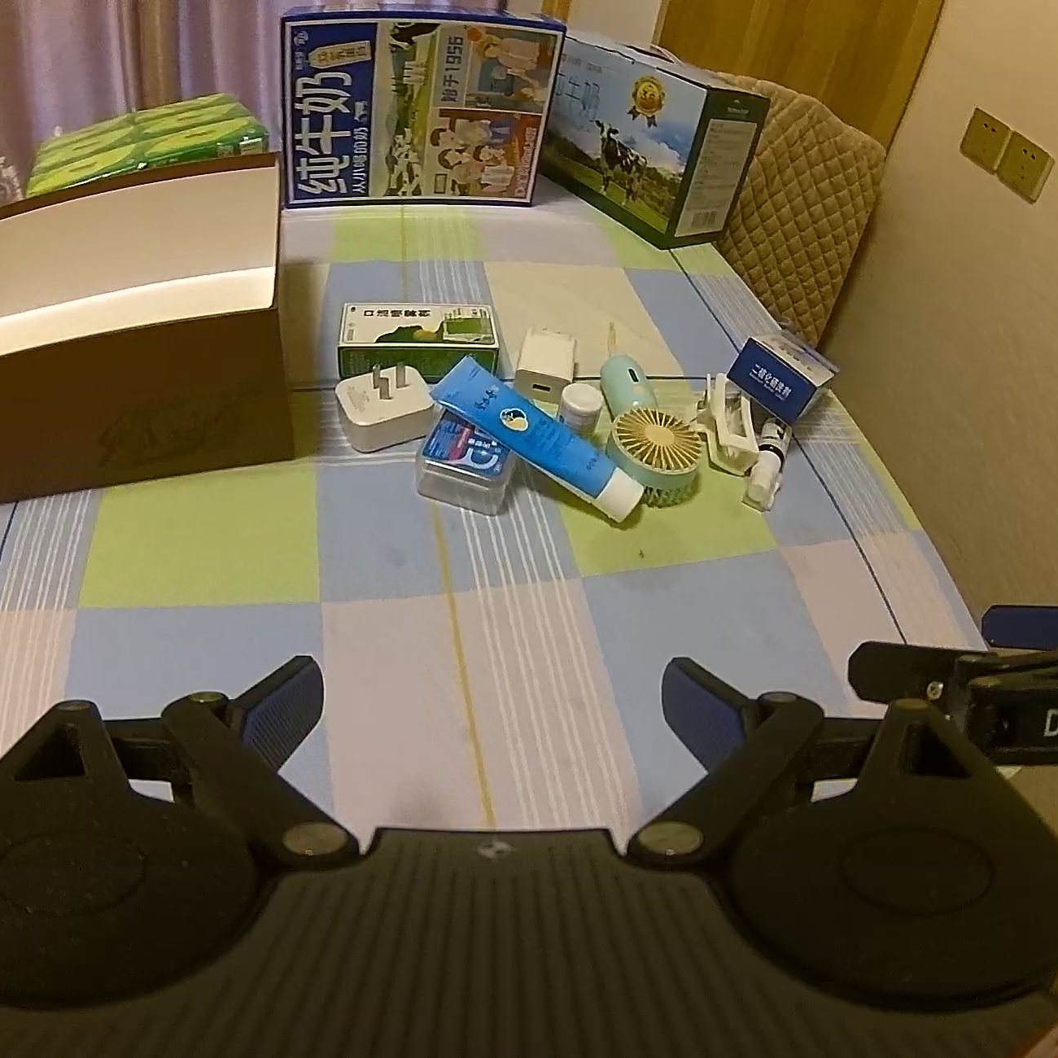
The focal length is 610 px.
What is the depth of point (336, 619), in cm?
30.9
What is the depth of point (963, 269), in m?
0.70
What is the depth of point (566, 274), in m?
0.56
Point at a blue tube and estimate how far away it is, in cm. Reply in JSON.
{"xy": [550, 439], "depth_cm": 36.8}
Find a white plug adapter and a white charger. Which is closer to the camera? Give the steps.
White plug adapter: pixel (378, 406), depth ≈ 37.8 cm
White charger: pixel (546, 366), depth ≈ 42.6 cm
Comparison: 37.8 < 42.6
Answer: white plug adapter
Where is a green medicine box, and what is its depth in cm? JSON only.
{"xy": [420, 338], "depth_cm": 41.7}
